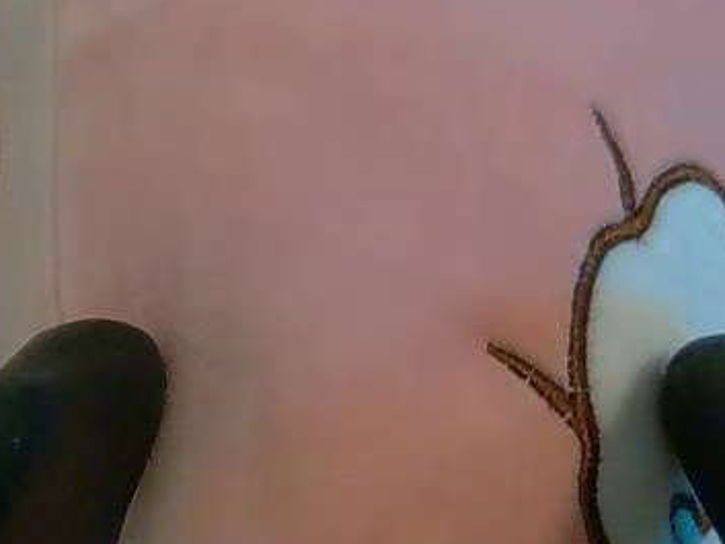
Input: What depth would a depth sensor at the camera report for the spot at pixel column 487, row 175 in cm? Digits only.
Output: 11.1
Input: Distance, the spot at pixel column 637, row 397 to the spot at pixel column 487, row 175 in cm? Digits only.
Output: 3.5
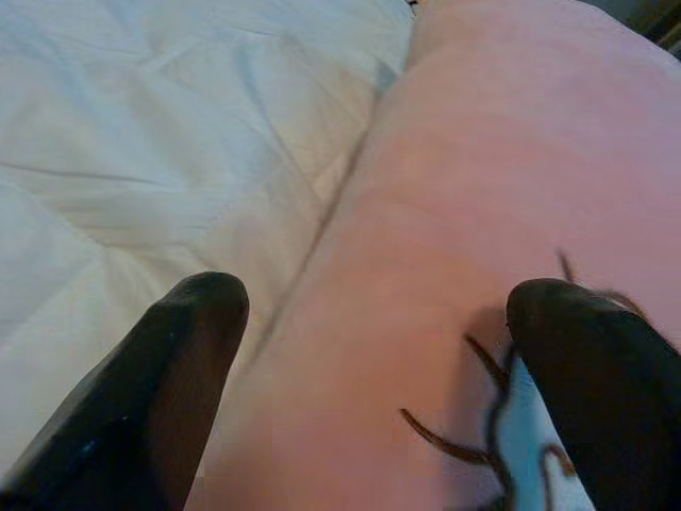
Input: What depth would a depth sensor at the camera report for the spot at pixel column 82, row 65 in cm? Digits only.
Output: 23.4
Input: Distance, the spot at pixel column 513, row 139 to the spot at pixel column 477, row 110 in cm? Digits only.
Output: 2.5
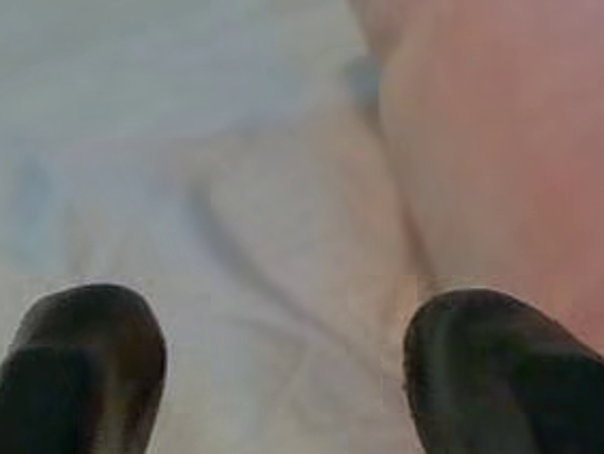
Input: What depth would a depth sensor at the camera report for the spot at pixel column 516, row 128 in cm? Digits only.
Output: 21.1
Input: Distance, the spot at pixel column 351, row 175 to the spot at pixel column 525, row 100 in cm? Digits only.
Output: 16.2
